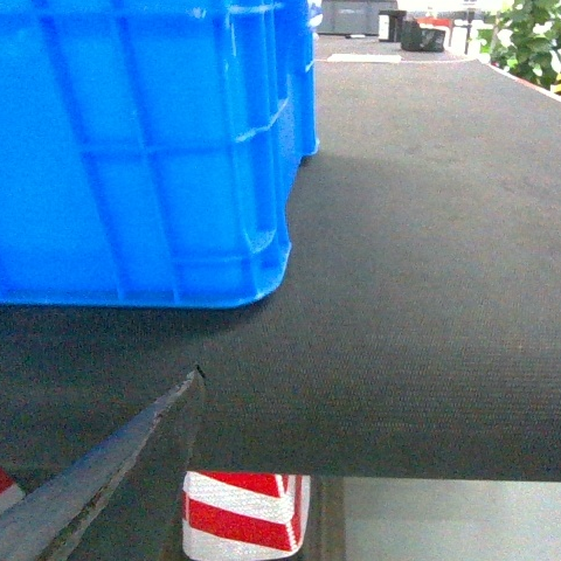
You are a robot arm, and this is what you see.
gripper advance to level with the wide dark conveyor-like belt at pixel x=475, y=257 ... 20.3 centimetres.
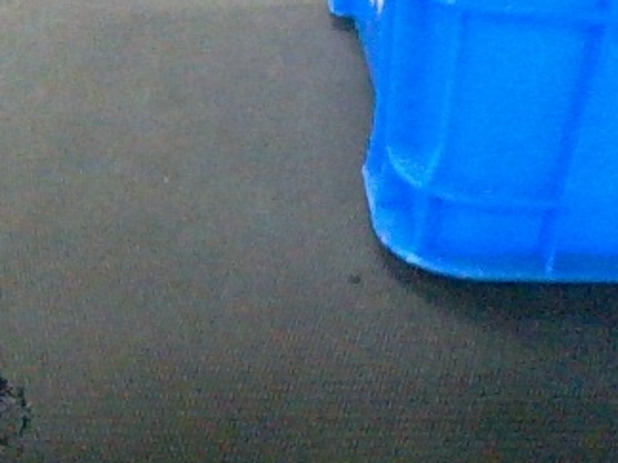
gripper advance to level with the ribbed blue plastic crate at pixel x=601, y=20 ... 11.6 centimetres.
